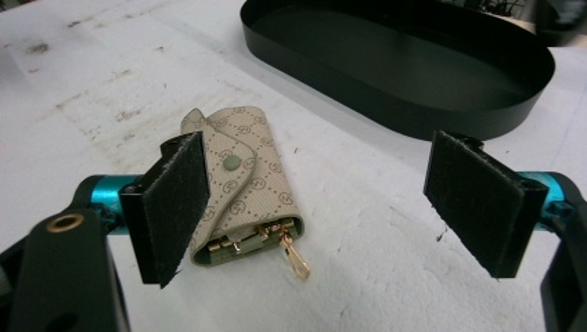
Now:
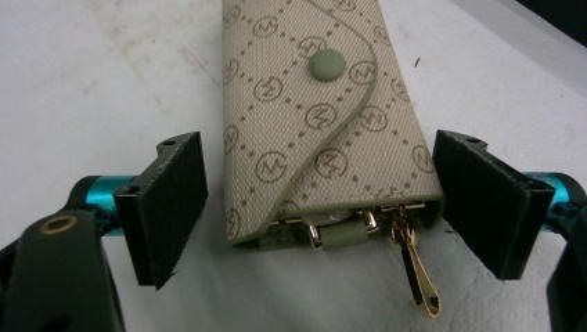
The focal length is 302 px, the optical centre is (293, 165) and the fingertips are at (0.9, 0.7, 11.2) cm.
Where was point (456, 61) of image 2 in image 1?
[317, 146]
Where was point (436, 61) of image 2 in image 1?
[307, 148]
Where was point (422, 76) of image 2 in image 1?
[299, 157]
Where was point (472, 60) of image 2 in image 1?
[326, 144]
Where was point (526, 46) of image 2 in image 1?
[355, 131]
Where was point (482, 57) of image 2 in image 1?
[331, 141]
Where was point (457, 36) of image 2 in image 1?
[318, 132]
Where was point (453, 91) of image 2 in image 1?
[316, 163]
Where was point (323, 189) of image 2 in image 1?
[234, 220]
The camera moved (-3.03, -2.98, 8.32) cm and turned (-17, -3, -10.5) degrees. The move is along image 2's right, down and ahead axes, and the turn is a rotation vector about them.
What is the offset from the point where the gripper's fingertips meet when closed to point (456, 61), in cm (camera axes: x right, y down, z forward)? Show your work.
Same point in image 1: (317, 146)
Lens distortion: small
Without the rotation = (317, 146) rotated by (17, 3, 10.5) degrees = (347, 58)
Disparity in x = 347 - 456 = -109 px
Pixels from centre = 347 - 293 = 54 px
Depth = (focal length × move right - pixels from centre × move ahead) / disparity = (302 × (-3.03) - 54 × 8.32) / (-109) = (-915.06 - 449.28) / (-109) = -1364.34 / (-109) = 12.5 cm
Right of the camera = (x - centre x) × depth / focal length = (456 - 293) × 12.5 / 302 = 6.7 cm
Down from the camera = (y - centre y) × depth / focal length = (61 - 165) × 12.5 / 302 = -4.3 cm
Offset = (right, down, depth) - fingertips = (6.7, -4.3, 12.5) - (0.9, 0.7, 11.2) = (5.8, -5.0, 1.3) cm
Between the fingers? no
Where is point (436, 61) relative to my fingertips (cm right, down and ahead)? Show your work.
Same point in image 1: (307, 148)
Lens distortion: small
Without the rotation = (307, 148) rotated by (17, 3, 10.5) degrees = (336, 59)
Disparity in x = 336 - 436 = -100 px
Pixels from centre = 336 - 293 = 43 px
Depth = (focal length × move right - pixels from centre × move ahead) / disparity = (302 × (-3.03) - 43 × 8.32) / (-100) = (-915.06 - 357.76) / (-100) = -1272.82 / (-100) = 12.7 cm
Right of the camera = (x - centre x) × depth / focal length = (436 - 293) × 12.7 / 302 = 6.0 cm
Down from the camera = (y - centre y) × depth / focal length = (61 - 165) × 12.7 / 302 = -4.4 cm
Offset = (right, down, depth) - fingertips = (6.0, -4.4, 12.7) - (0.9, 0.7, 11.2) = (5.1, -5.1, 1.5) cm
Between the fingers? no
